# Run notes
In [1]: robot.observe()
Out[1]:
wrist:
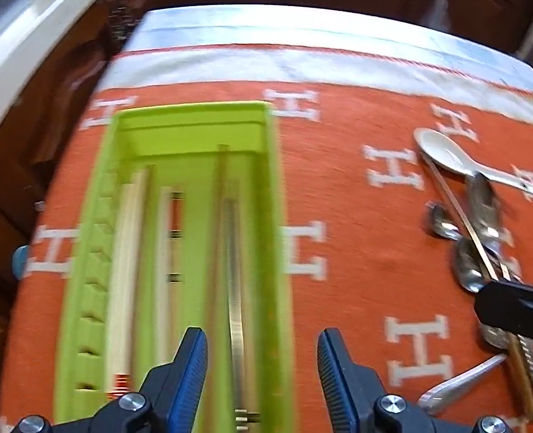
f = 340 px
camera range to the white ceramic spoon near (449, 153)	28.2 centimeters
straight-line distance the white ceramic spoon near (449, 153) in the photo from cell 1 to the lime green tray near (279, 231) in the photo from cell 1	20.0 centimeters
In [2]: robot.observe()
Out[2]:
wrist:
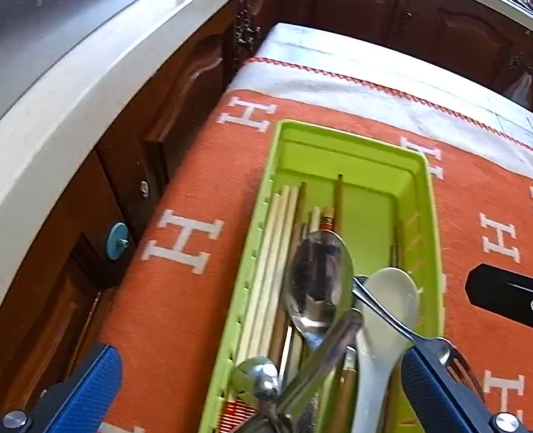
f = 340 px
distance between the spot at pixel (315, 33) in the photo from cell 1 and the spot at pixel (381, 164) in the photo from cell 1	23.3 centimeters
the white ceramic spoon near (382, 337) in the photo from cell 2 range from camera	19.2 centimeters
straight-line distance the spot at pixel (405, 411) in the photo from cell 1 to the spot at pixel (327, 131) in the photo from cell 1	25.7 centimeters
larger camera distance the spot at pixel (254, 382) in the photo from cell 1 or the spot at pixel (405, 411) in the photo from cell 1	the spot at pixel (254, 382) in the photo from cell 1
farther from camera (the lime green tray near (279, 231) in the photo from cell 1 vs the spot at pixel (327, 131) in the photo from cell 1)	the spot at pixel (327, 131) in the photo from cell 1
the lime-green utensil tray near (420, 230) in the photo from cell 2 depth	22.2 centimeters
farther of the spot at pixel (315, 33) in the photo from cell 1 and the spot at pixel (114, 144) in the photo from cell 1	the spot at pixel (315, 33) in the photo from cell 1
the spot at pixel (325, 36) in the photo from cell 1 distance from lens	39.7 centimeters
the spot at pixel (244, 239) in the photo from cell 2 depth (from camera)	24.1 centimeters
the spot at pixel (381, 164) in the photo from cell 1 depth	27.8 centimeters
